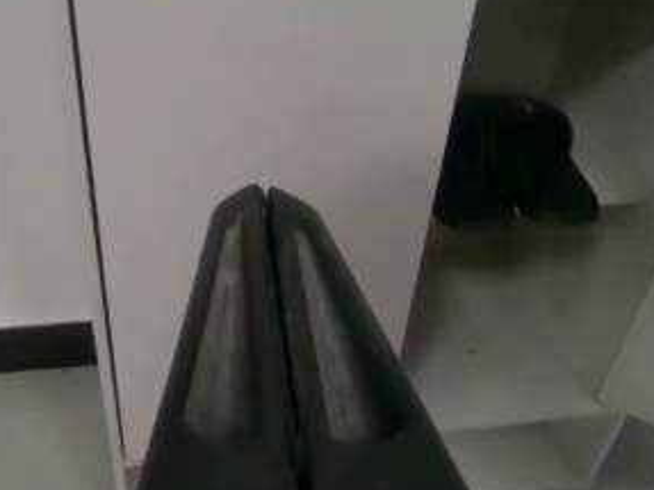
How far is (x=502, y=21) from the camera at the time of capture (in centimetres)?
80.6

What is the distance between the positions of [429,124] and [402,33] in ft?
0.240

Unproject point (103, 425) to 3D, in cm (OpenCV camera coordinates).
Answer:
(-24.8, 20.0, 80.1)

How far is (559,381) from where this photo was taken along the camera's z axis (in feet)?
2.655

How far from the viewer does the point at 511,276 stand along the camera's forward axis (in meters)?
0.901

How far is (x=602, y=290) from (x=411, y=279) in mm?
269

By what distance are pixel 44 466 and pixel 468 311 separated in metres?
0.486

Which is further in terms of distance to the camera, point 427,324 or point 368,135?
point 427,324

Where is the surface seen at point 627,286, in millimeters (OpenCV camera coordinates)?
(278, 39, 757)

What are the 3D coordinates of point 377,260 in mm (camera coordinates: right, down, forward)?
(36, 12, 600)

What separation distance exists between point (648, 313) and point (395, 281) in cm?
27.2

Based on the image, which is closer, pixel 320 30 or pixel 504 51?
pixel 320 30

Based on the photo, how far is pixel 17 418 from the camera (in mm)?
787

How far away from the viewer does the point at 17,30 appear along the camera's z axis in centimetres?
65.7

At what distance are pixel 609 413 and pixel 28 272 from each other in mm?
636

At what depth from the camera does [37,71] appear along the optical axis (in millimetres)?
687

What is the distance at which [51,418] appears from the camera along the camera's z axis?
795 mm

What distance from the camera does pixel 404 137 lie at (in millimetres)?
530

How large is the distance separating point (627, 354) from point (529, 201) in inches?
8.15

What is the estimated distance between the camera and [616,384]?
30.77 inches

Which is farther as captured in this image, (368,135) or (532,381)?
(532,381)
